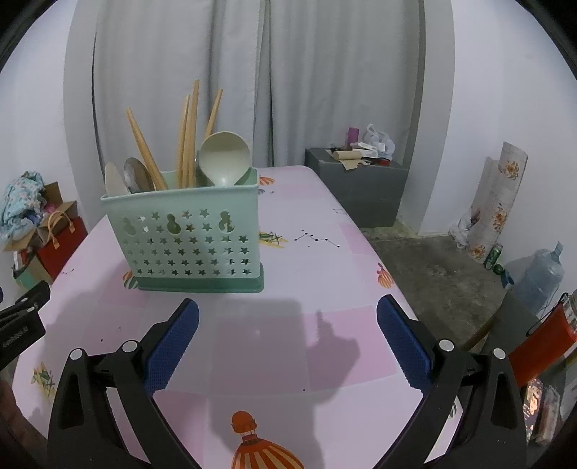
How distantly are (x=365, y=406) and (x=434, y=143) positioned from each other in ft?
4.522

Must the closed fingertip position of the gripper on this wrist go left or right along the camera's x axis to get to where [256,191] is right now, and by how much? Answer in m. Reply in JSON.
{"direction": "left", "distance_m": 0.029}

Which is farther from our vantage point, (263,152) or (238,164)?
(263,152)

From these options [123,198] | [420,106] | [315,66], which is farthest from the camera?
[420,106]

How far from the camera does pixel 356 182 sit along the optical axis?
1.111 meters

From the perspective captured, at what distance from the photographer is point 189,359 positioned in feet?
0.633

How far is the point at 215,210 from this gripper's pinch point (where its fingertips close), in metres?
0.123

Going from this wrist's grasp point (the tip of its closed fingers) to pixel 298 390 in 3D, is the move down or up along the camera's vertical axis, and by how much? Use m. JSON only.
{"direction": "down", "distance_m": 0.109}

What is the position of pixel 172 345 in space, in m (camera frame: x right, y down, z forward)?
(-0.046, 0.044, 0.075)

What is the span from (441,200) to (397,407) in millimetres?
1376

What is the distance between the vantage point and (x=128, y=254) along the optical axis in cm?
22.9

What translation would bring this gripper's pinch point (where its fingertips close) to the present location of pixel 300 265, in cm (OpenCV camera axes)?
(2.0, 0.2, 19.3)

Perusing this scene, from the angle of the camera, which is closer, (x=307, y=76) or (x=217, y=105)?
(x=217, y=105)

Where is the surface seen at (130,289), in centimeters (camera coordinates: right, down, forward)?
(-22.6, 7.4, 26.0)

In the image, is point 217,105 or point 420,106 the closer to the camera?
point 217,105

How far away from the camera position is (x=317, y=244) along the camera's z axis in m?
0.366

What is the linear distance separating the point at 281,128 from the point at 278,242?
2.952 ft

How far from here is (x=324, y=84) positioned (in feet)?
3.452

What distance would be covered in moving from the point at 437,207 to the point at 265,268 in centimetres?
133.0

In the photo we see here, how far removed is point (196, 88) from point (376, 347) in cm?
34.0

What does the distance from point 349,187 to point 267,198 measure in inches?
29.63

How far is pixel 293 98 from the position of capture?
101.0 cm

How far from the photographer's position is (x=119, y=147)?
95.1 centimetres

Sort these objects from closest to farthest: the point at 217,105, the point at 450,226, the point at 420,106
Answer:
the point at 217,105 < the point at 420,106 < the point at 450,226

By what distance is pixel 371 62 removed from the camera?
97.2 centimetres

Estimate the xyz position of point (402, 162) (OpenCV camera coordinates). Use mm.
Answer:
(859, -564, 1408)

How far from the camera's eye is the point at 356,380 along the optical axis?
0.183 meters
